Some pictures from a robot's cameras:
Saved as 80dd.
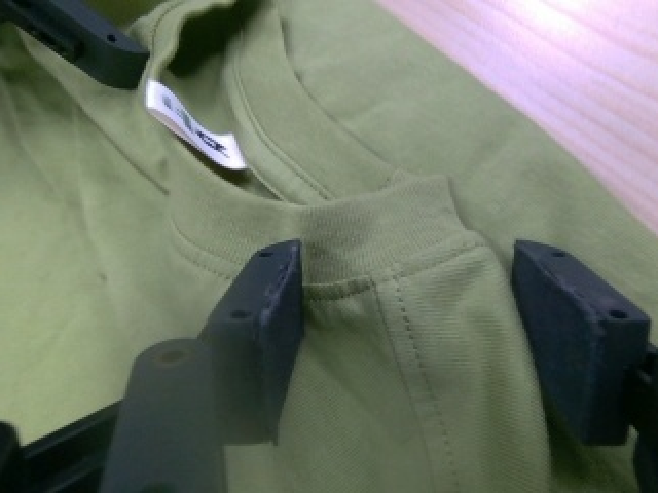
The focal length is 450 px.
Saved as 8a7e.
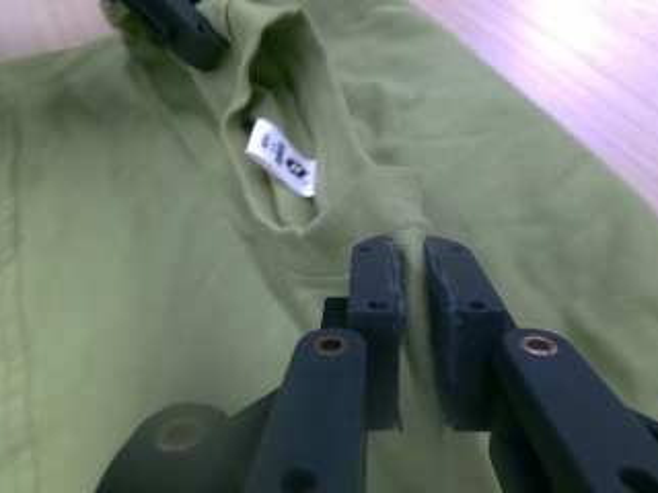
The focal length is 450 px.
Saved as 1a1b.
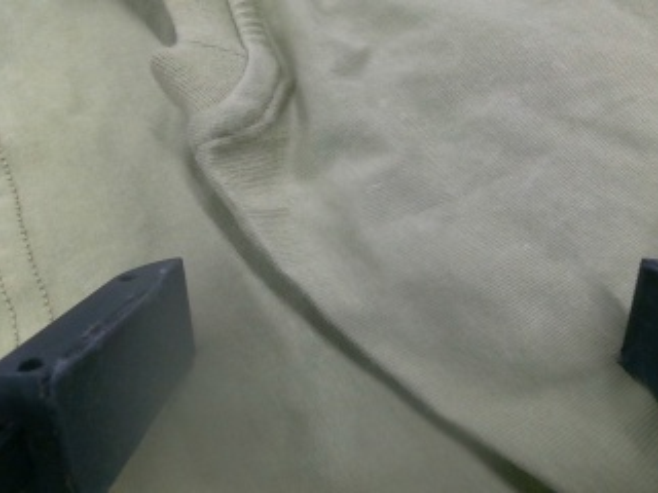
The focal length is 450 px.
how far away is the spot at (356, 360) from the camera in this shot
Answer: Roughly 95 mm from the viewpoint.
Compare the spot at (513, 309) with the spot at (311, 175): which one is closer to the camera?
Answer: The spot at (513, 309) is closest.
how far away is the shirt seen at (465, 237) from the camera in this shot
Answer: 106 mm from the camera.
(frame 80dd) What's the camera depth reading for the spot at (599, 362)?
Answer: That's 64 mm.
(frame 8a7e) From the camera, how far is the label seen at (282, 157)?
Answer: Estimated at 185 mm.
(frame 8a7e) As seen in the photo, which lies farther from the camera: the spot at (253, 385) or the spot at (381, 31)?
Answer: The spot at (381, 31), it's more distant.
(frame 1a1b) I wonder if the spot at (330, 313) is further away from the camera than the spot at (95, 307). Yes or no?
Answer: Yes
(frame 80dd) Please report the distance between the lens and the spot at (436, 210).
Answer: Somewhere near 104 mm.
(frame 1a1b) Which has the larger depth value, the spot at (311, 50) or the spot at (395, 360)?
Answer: The spot at (311, 50), I'd say.
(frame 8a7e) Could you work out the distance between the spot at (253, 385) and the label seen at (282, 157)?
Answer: approx 89 mm
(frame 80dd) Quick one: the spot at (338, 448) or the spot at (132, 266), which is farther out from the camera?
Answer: It's the spot at (132, 266).
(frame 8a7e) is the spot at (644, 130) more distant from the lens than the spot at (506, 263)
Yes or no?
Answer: Yes
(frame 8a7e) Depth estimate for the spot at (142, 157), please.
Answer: About 234 mm from the camera.
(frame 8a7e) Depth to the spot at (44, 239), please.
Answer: It's roughly 218 mm from the lens.
